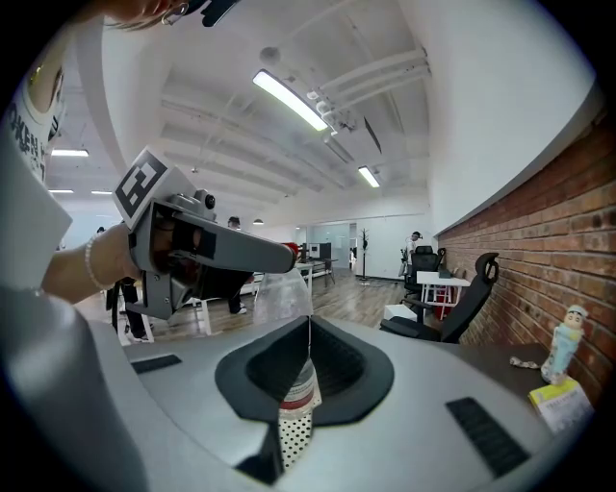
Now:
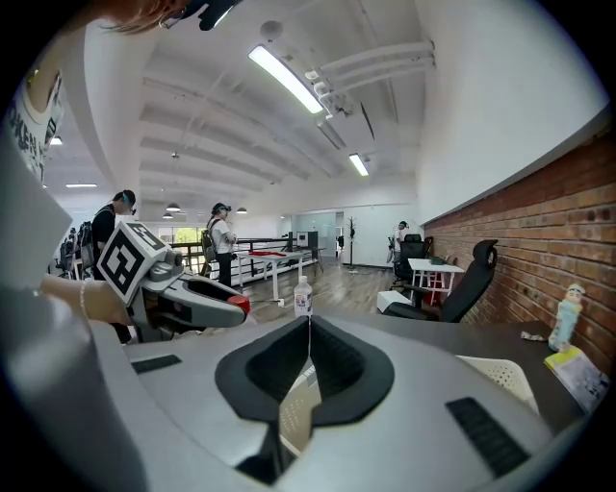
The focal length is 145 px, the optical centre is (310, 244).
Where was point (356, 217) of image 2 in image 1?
[369, 228]
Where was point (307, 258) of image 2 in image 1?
[319, 270]
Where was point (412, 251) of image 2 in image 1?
[425, 263]
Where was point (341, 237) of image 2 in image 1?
[355, 249]
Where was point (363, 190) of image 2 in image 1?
[375, 201]
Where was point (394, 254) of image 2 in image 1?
[406, 266]
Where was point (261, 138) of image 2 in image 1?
[274, 154]
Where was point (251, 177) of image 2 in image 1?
[267, 190]
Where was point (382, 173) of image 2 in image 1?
[393, 184]
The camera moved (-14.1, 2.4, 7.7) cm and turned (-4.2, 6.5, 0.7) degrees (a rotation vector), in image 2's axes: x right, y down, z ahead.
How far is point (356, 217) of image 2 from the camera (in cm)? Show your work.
Same point in image 1: (369, 228)
Lens distortion: small
With the camera's turn undone = (369, 228) rotated by (4.2, -6.5, -0.7) degrees = (351, 217)
Parallax in x = 351 - 356 = -5 px, too small to triangulate
Depth by eye ≈ 490.9 cm
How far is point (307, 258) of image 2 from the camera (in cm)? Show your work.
Same point in image 1: (319, 270)
Lens distortion: small
With the camera's turn undone = (319, 270) rotated by (4.2, -6.5, -0.7) degrees = (303, 259)
Parallax in x = 303 - 307 = -4 px, too small to triangulate
Depth by eye ≈ 572.0 cm
